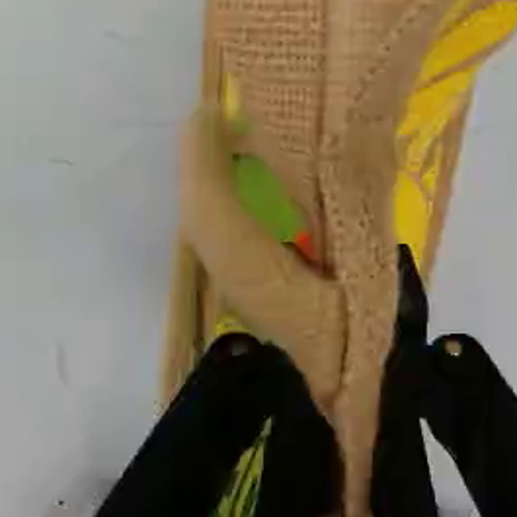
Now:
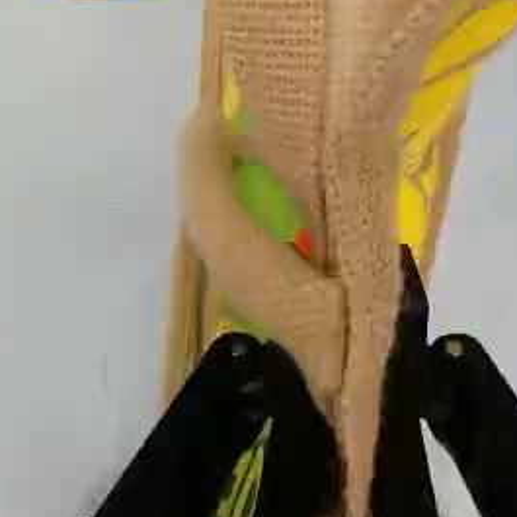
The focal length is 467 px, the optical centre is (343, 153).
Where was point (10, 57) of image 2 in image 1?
out of view
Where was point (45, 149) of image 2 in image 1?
out of view
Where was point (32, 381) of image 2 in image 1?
out of view
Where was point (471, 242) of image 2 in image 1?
out of view
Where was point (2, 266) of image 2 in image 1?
out of view
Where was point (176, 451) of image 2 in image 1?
on the gripper
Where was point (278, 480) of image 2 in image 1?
on the gripper
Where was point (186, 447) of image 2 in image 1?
on the gripper
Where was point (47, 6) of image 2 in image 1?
out of view
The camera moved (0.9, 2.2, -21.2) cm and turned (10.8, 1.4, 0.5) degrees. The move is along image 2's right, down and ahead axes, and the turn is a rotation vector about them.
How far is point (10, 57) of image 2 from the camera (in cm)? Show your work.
In image 1: out of view, so can't triangulate
Estimated depth ≈ 74.2 cm
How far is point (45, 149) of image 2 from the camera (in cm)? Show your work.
In image 1: out of view, so can't triangulate
Estimated depth ≈ 74.3 cm
